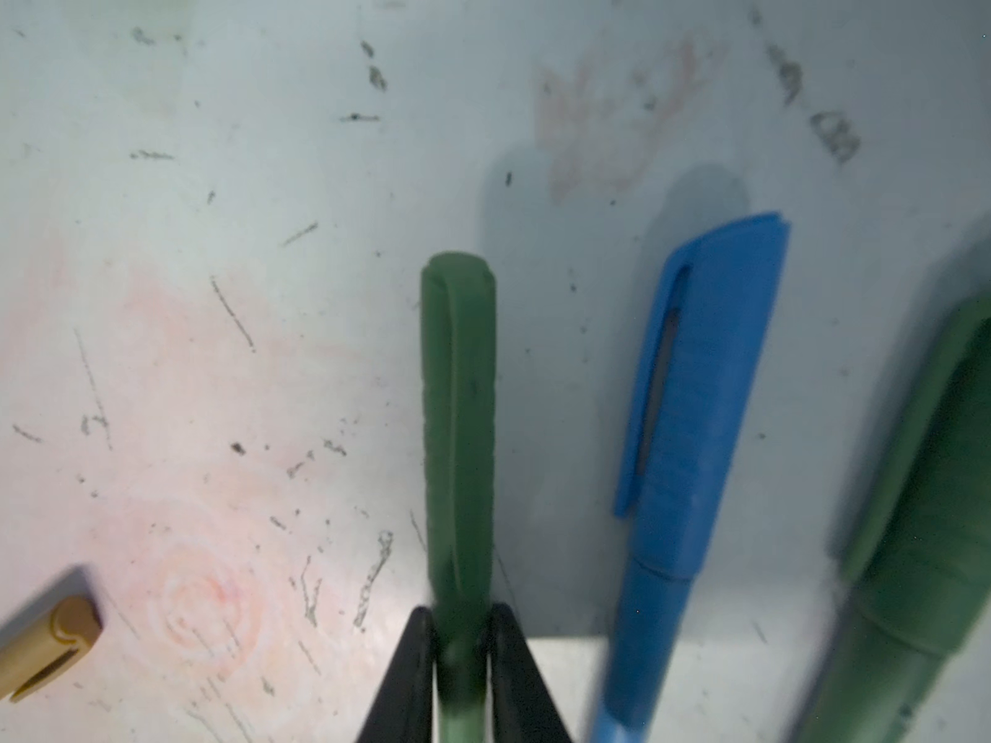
[request] Which would a vertical shutter slit moving right-to-left across the frame expose first, the blue pen seen at (x=715, y=295) or the green pen cap seen at (x=951, y=493)?
[A] the blue pen
[B] the green pen cap
[reply] B
[request] To crop the blue pen seen at (x=715, y=295) out of the photo while keeping the green pen cap seen at (x=951, y=493), which edge should you trim from: top or bottom?
[A] bottom
[B] top
[reply] B
[request] Suppose a caption reads 'the green pen cap seen at (x=951, y=493) appears on the right side of the blue pen seen at (x=715, y=295)'. Is the caption in error?
[A] no
[B] yes
[reply] A
[request] If your eyes travel up the frame, which of the blue pen seen at (x=715, y=295) or the green pen cap seen at (x=951, y=493) is the final one they meet?
[A] the blue pen
[B] the green pen cap
[reply] A
